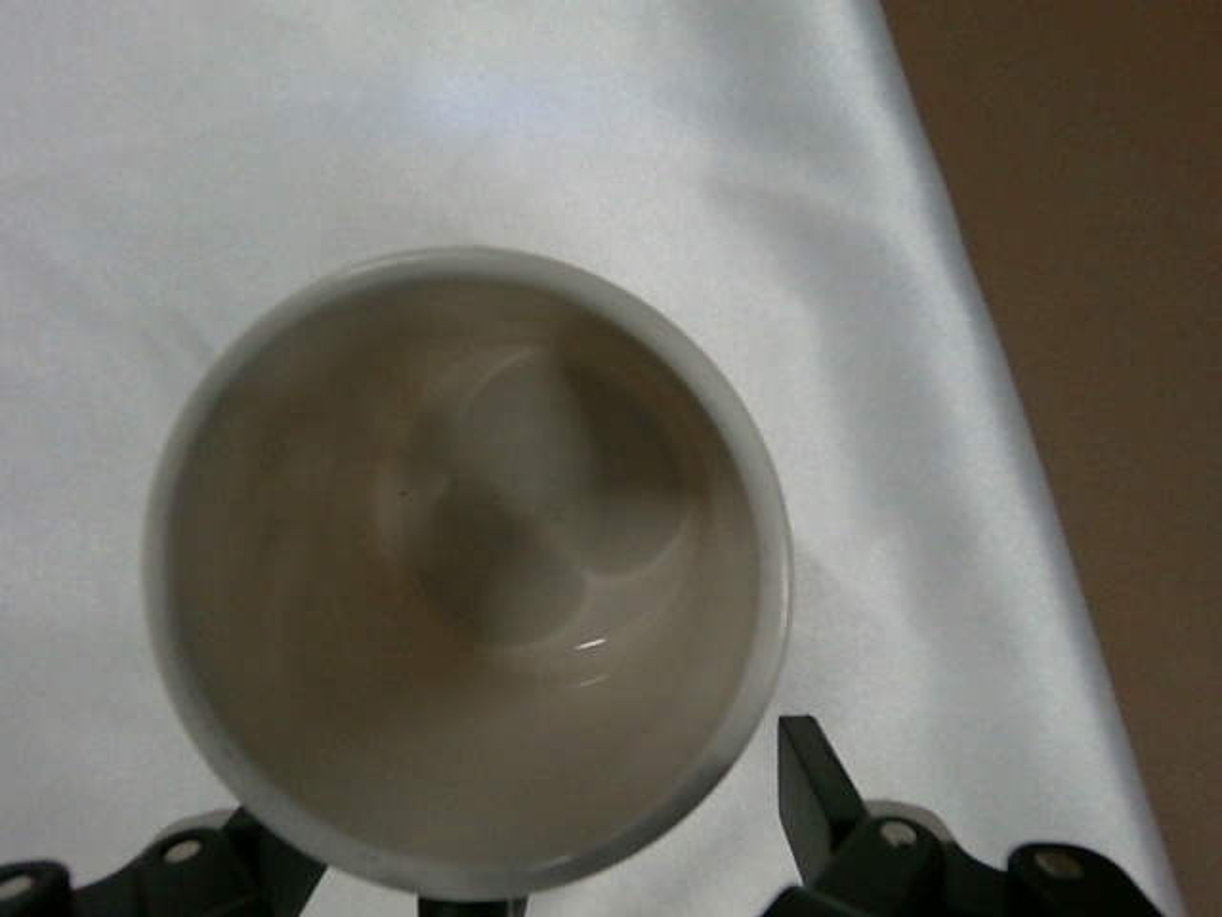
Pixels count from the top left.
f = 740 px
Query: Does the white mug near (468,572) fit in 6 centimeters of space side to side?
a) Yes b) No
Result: b
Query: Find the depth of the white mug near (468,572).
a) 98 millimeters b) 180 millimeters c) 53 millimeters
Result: b
